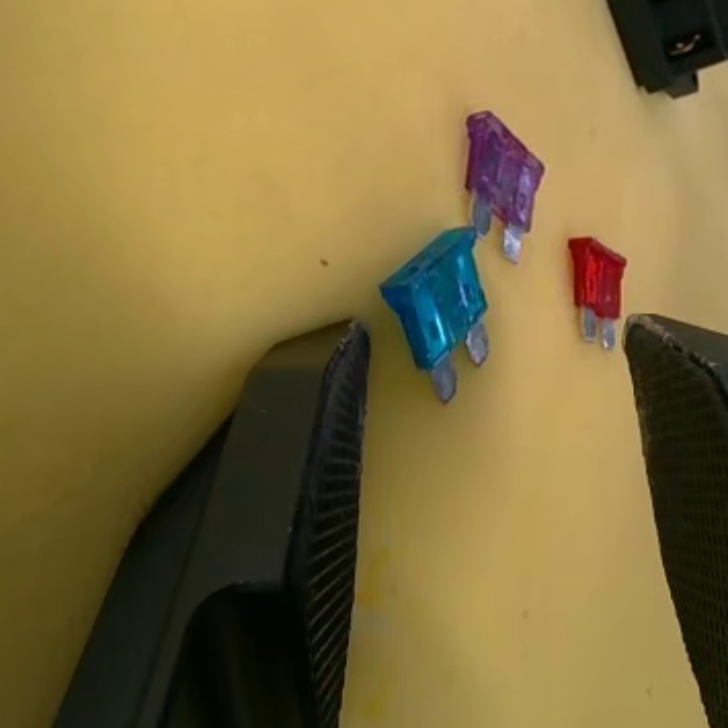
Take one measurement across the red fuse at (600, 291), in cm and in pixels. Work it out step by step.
Physical size ~ 2.1 cm
Edge pixels: (596, 239), (606, 347)
Size in pixels = sqrt((606 - 596)**2 + (347 - 239)**2) = 108 px
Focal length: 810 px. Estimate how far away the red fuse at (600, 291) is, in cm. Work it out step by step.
Depth = focal length * physical size / size in pixels = 810 * 2.1 / 108 = 15.8 cm
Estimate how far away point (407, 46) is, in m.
0.120
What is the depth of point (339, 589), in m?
0.070
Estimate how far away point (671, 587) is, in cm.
8.6
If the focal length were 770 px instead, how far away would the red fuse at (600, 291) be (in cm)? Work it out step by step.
Depth = focal length * physical size / size in pixels = 770 * 2.1 / 108 = 15.0 cm
